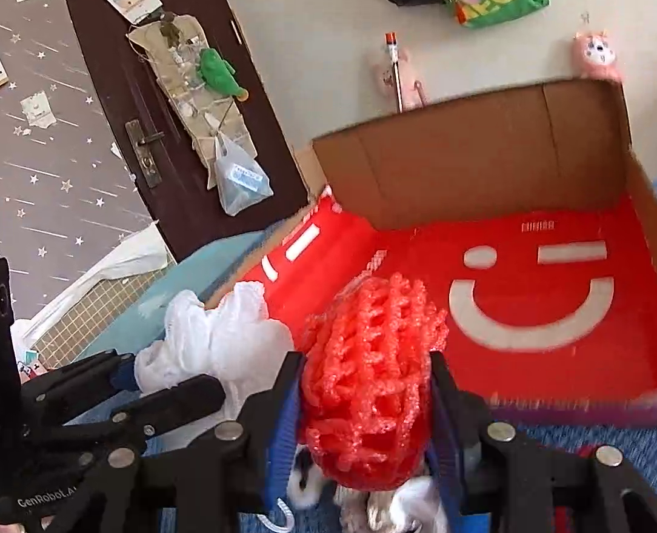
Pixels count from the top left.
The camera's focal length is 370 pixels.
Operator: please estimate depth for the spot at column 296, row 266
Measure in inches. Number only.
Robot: 16.0
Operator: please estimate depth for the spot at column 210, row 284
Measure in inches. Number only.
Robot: 23.3
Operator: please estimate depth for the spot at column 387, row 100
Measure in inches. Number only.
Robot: 54.2
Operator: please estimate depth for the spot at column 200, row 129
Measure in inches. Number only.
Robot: 52.0
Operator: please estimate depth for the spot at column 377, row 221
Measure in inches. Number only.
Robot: 18.6
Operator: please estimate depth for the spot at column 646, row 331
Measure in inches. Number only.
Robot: 6.8
